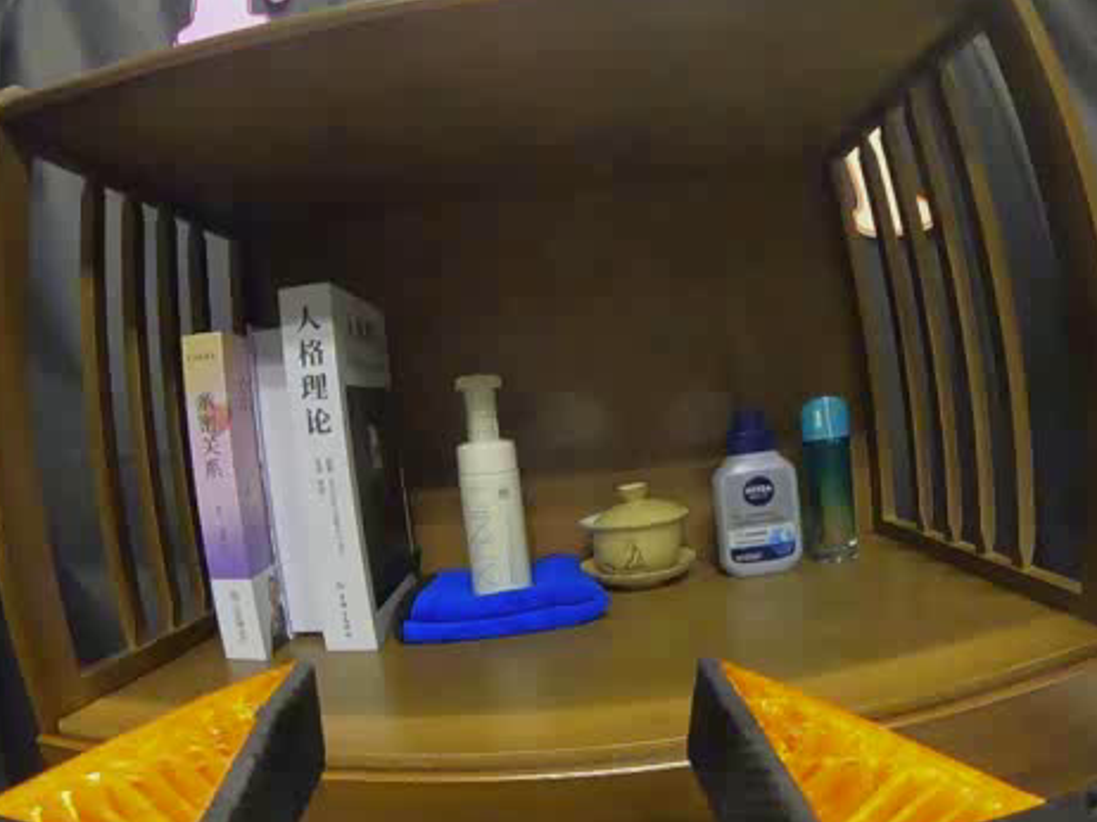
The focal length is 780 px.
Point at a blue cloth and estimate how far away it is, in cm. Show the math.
Location: (452, 616)
Edges: (409, 612), (600, 586)
Size in pixels = sqrt((600 - 409)**2 + (612 - 586)**2) = 193 px
Physical size ~ 12.3 cm
Depth = focal length * physical size / size in pixels = 780 * 12.3 / 193 = 49.7 cm
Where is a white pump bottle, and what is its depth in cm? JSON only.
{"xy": [483, 457], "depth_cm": 53.5}
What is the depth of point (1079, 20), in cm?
98.8
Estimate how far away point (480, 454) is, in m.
0.536
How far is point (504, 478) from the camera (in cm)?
53.4
